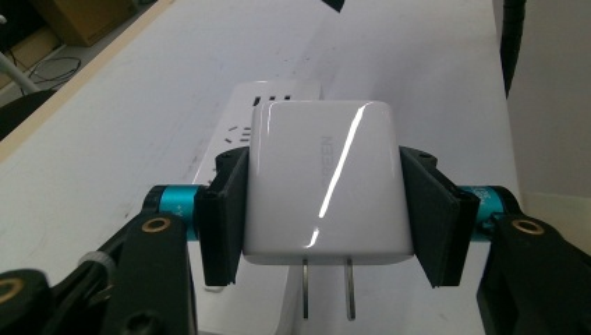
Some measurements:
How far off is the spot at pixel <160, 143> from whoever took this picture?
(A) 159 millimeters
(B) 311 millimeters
B
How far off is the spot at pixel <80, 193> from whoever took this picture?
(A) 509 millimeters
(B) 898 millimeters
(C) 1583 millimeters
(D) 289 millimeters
D
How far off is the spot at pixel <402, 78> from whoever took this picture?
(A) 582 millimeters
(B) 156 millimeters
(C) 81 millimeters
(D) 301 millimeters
D
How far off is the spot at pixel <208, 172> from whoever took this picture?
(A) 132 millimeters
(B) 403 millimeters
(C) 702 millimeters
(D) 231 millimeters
D
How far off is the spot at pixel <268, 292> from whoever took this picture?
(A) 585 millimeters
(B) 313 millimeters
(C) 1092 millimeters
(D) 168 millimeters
D
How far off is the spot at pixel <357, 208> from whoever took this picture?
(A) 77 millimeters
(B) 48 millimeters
A
